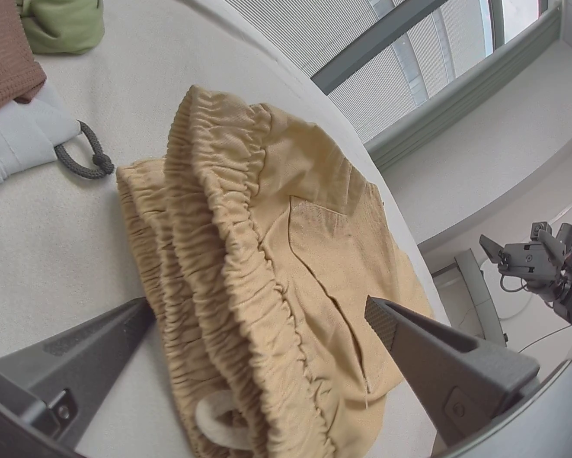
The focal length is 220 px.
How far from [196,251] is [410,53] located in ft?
5.885

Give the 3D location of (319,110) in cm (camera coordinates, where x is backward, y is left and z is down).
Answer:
(-61.0, -10.8, -34.8)

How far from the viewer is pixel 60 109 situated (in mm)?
63

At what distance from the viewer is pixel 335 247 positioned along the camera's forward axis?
192 millimetres

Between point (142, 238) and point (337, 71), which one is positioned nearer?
point (142, 238)

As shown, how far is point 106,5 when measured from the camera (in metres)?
0.102

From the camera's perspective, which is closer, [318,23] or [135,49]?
[135,49]

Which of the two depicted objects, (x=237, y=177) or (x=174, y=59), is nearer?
(x=237, y=177)

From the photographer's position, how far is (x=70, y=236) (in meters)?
0.062

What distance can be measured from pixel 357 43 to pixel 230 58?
1309mm

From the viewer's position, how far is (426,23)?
0.928 meters

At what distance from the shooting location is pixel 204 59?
0.665 feet

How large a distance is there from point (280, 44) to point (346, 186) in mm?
1250

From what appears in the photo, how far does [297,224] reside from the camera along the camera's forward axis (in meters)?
0.148

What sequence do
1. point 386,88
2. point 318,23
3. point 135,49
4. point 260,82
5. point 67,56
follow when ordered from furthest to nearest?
point 386,88 → point 318,23 → point 260,82 → point 135,49 → point 67,56

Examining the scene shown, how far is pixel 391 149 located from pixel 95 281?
2.076 metres

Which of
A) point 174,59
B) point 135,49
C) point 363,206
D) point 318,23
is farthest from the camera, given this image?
point 318,23

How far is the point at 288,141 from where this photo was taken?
0.097m

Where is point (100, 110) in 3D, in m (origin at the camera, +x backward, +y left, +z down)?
(-0.086, 0.102, -0.063)

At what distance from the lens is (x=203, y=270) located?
6.6cm

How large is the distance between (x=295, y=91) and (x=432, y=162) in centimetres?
185.9

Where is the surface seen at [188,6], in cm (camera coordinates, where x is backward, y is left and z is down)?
(-24.0, 15.8, -37.5)

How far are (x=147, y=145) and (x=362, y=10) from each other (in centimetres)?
152.5
